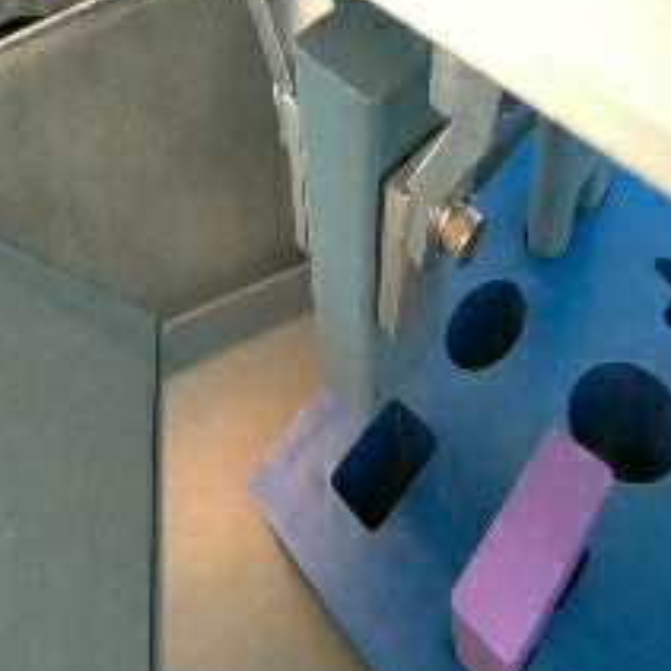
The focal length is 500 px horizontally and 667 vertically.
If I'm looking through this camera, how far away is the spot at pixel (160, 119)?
That's 11.8 in.
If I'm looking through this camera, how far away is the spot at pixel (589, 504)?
That's 5.4 in.
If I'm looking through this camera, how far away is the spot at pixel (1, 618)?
That's 8.5 in.
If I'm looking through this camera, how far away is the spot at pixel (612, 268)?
That's 9.2 in.
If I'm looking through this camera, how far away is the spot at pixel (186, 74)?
That's 11.5 in.
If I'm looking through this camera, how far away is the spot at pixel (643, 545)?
That's 6.9 in.
